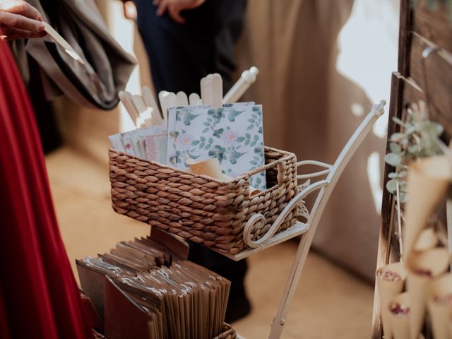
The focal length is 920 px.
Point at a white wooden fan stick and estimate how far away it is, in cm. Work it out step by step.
Location: (62, 42)
Opposite edges: (42, 22), (83, 64)
Apparent size = sqrt((83 - 42)**2 + (64 - 22)**2) = 59 px
Physical size ~ 10.4 cm
Depth = focal length * physical size / apparent size = 920 * 10.4 / 59 = 162.2 cm
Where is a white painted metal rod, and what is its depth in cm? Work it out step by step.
Location: (241, 85)
Opposite edges: (225, 103), (256, 67)
Apparent size = sqrt((256 - 225)**2 + (103 - 67)**2) = 48 px
Physical size ~ 9.5 cm
Depth = focal length * physical size / apparent size = 920 * 9.5 / 48 = 182.1 cm
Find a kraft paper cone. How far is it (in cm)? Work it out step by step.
Location: (424, 195)
Opposite edges: (403, 256), (437, 156)
Apparent size = sqrt((437 - 403)**2 + (256 - 156)**2) = 106 px
Physical size ~ 14.6 cm
Depth = focal length * physical size / apparent size = 920 * 14.6 / 106 = 126.7 cm
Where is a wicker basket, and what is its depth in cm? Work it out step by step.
Location: (203, 198)
Opposite edges: (112, 193), (297, 208)
Apparent size = sqrt((297 - 112)**2 + (208 - 193)**2) = 186 px
Physical size ~ 33.0 cm
Depth = focal length * physical size / apparent size = 920 * 33.0 / 186 = 163.2 cm
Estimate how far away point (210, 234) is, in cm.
161.2
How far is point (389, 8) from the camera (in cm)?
213.6
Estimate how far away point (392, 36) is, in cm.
215.0
